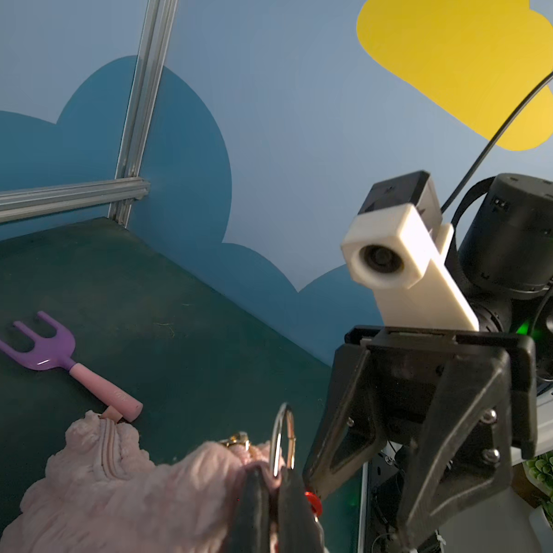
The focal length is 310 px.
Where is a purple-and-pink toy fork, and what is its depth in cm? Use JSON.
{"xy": [51, 352], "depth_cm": 39.3}
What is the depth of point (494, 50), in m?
0.46
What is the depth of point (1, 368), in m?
0.37
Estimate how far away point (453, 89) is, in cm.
49.4
